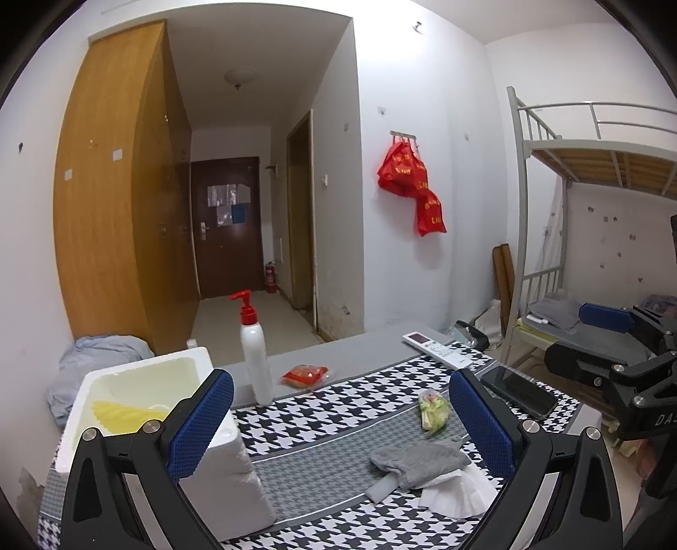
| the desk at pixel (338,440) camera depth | 34 centimeters |
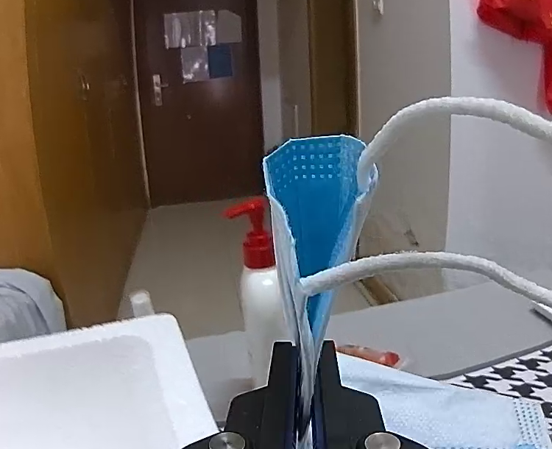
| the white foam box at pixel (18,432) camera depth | 23 centimeters |
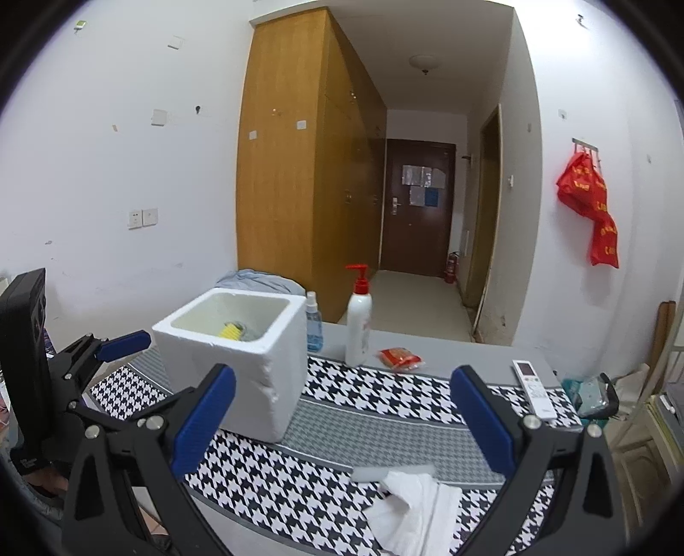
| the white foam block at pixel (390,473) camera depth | 26 centimeters |
